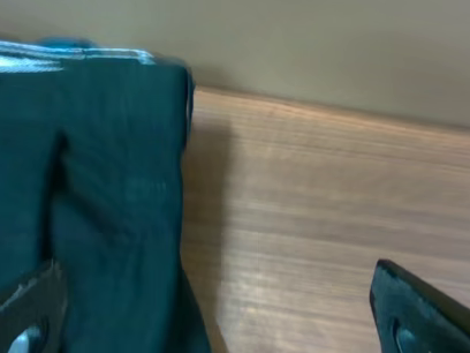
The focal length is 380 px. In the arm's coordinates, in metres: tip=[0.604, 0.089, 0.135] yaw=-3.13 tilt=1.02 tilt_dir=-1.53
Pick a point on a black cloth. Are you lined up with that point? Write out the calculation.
Black cloth: pixel (17, 164)
Where the gripper would land, going straight down: (229, 335)
Offset right in the picture ≈ -0.108 m
Offset up in the picture ≈ 0.071 m
Picture right, in the arm's axes = (cos(yaw), sin(yaw)) = (cos(-3.13), sin(-3.13)) = (-1.000, -0.012)
Picture up, in the arm's axes = (-sin(yaw), cos(yaw)) = (0.012, -1.000)
Move = offset right × picture right + offset up × picture up = -0.108 × (-1.000, -0.012) + 0.071 × (0.012, -1.000) = (0.109, -0.070) m
Goal = tip + move = (0.604, 0.089) + (0.109, -0.070) = (0.713, 0.019) m
Length of the move = √(0.109² + (-0.070)²) = 0.130 m
Lined up (within 0.02 m)? 0.130 ≥ 0.02, so no
